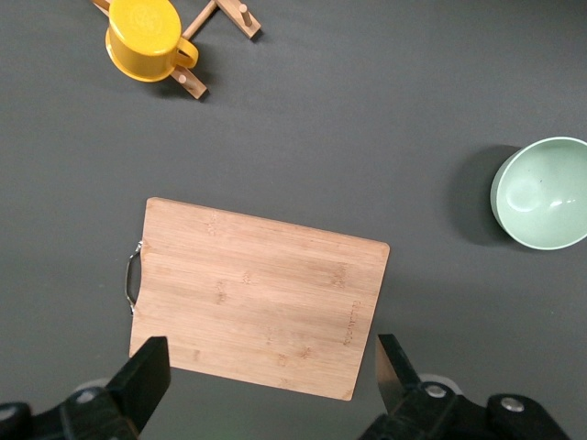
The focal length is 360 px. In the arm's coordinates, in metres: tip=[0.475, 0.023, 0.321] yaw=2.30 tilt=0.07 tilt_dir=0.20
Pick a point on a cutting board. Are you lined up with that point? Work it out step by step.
Cutting board: pixel (263, 302)
Spot straight below the gripper: (296, 235)
Offset right in the image ≈ -0.048 m
Offset up in the image ≈ -0.095 m
Image right, in the arm's axes = (cos(yaw), sin(yaw)) = (cos(2.30), sin(2.30)) = (-0.666, 0.746)
Image up, in the arm's axes = (-sin(yaw), cos(yaw)) = (-0.746, -0.666)
Move = offset right × image right + offset up × image up = -0.048 × (-0.666, 0.746) + (-0.095) × (-0.746, -0.666) = (0.103, 0.027) m
New position = tip + move = (0.475, 0.023) + (0.103, 0.027) = (0.578, 0.050) m
Distance to move = √(0.103² + 0.027²) = 0.106 m
Lined up (within 0.02 m)? 0.106 ≥ 0.02, so no
